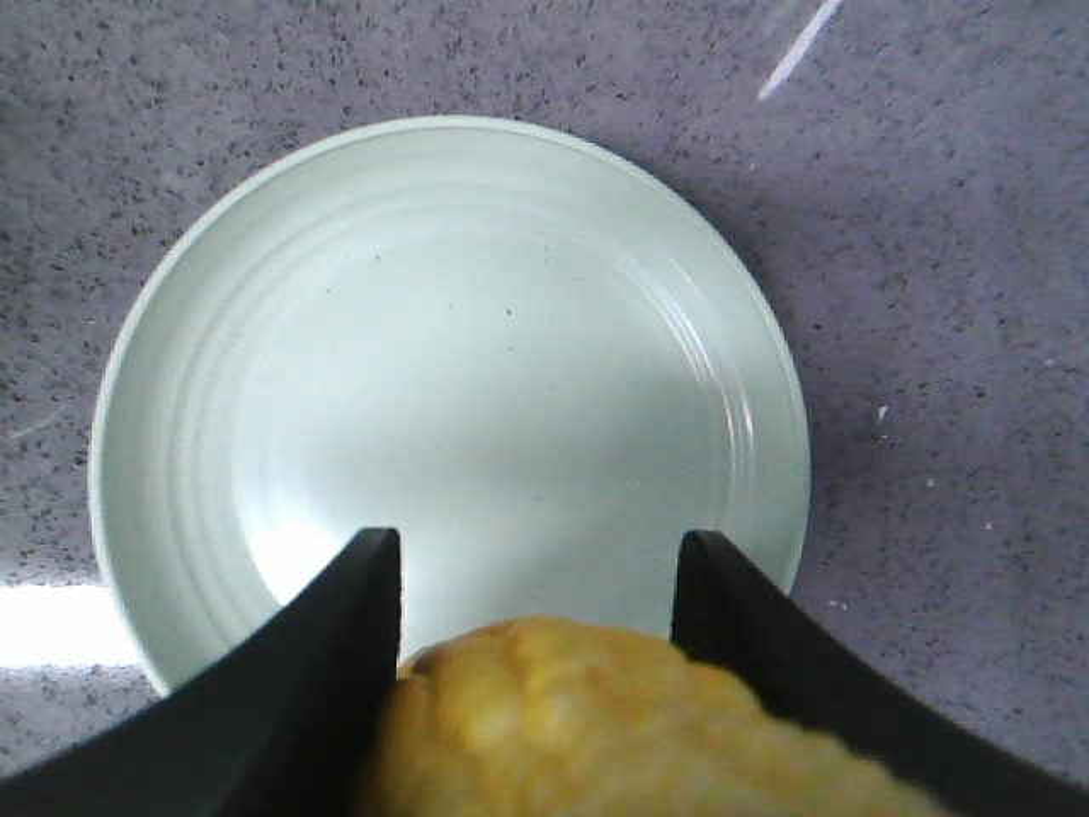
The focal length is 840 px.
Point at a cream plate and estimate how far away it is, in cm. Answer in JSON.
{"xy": [455, 331], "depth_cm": 26.1}
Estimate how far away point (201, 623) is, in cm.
23.6
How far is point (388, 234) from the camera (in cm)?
25.6
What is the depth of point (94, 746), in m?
0.07
